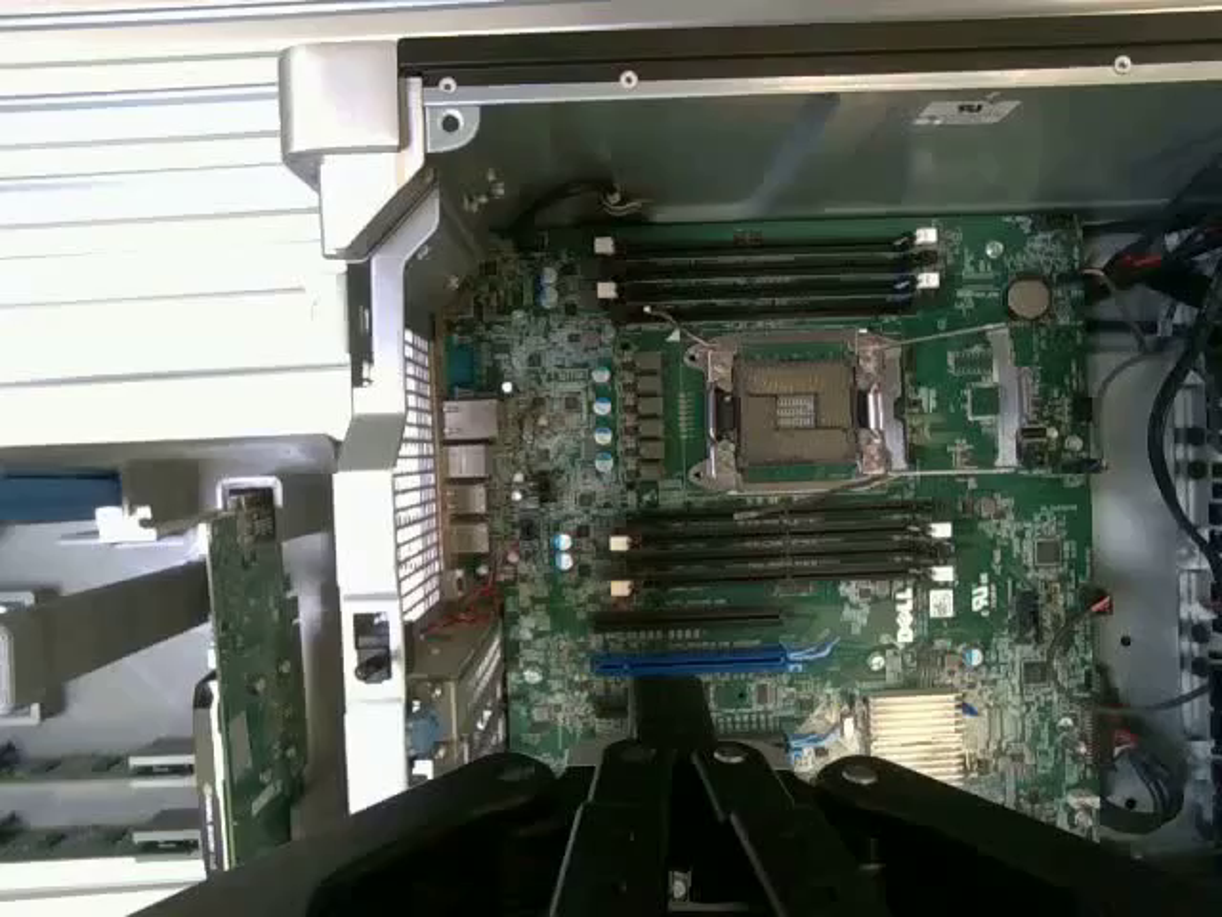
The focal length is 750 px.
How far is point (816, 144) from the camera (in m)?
0.264
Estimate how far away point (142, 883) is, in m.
0.382
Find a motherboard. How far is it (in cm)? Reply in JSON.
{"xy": [778, 463], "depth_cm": 35.6}
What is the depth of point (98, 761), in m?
0.368
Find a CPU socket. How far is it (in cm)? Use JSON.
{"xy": [799, 405], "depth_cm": 35.6}
